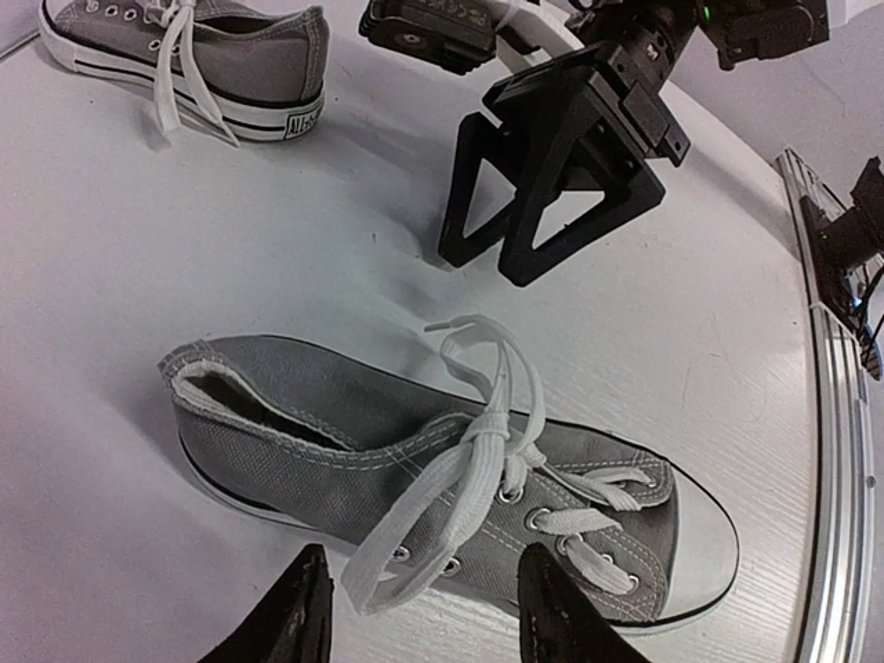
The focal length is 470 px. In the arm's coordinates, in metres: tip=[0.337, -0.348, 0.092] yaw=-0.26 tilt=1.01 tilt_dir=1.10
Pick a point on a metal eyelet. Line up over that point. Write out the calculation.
Metal eyelet: at (535, 514)
Spot straight below the gripper: (399, 563)
Offset right in the picture ≈ 0.048 m
Offset up in the picture ≈ 0.016 m
Picture right, in the arm's axes = (cos(yaw), sin(yaw)) = (cos(-0.26), sin(-0.26)) = (0.966, -0.257)
Picture up, in the arm's axes = (-sin(yaw), cos(yaw)) = (0.257, 0.966)
Move = offset right * picture right + offset up * picture up = 0.048 * (0.966, -0.257) + 0.016 * (0.257, 0.966) = (0.050, 0.003) m
Target = tip + move = (0.337, -0.348) + (0.050, 0.003) = (0.387, -0.345) m
Length of the move = sqrt(0.050^2 + 0.003^2) = 0.050 m
Lined up already (within 0.02 m)? 0.050 >= 0.02, so no
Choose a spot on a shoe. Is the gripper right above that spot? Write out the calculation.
Shoe: at (444, 484)
Spot straight below the gripper: (399, 563)
Offset right in the picture ≈ 0.009 m
Offset up in the picture ≈ 0.022 m
Picture right, in the arm's axes = (cos(yaw), sin(yaw)) = (cos(-0.26), sin(-0.26)) = (0.966, -0.257)
Picture up, in the arm's axes = (-sin(yaw), cos(yaw)) = (0.257, 0.966)
Move = offset right * picture right + offset up * picture up = 0.009 * (0.966, -0.257) + 0.022 * (0.257, 0.966) = (0.014, 0.019) m
Target = tip + move = (0.337, -0.348) + (0.014, 0.019) = (0.351, -0.329) m
Length of the move = sqrt(0.014^2 + 0.019^2) = 0.024 m
Lined up (within 0.02 m)? 0.024 >= 0.02, so no
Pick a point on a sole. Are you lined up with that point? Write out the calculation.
Sole: at (253, 123)
Spot straight below the gripper: (399, 563)
Offset right in the picture ≈ -0.081 m
Offset up in the picture ≈ 0.207 m
Picture right, in the arm's axes = (cos(yaw), sin(yaw)) = (cos(-0.26), sin(-0.26)) = (0.966, -0.257)
Picture up, in the arm's axes = (-sin(yaw), cos(yaw)) = (0.257, 0.966)
Move = offset right * picture right + offset up * picture up = -0.081 * (0.966, -0.257) + 0.207 * (0.257, 0.966) = (-0.025, 0.221) m
Target = tip + move = (0.337, -0.348) + (-0.025, 0.221) = (0.312, -0.127) m
Length of the move = sqrt((-0.025)^2 + 0.221^2) = 0.222 m
Lined up (within 0.02 m)? 0.222 >= 0.02, so no
